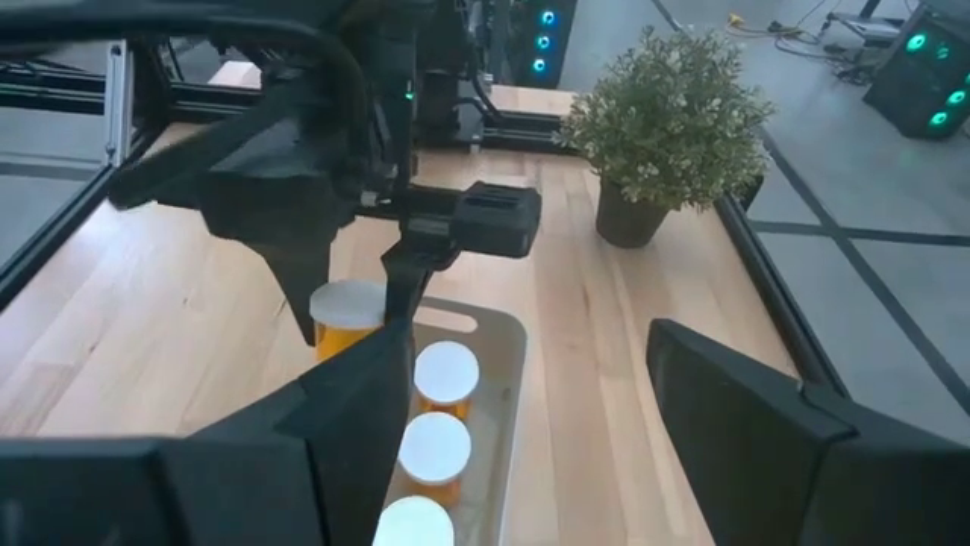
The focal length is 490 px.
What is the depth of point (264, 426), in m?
0.061
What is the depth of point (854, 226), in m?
2.028
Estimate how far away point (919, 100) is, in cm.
258.0
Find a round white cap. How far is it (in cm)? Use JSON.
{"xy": [435, 442], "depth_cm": 29.7}
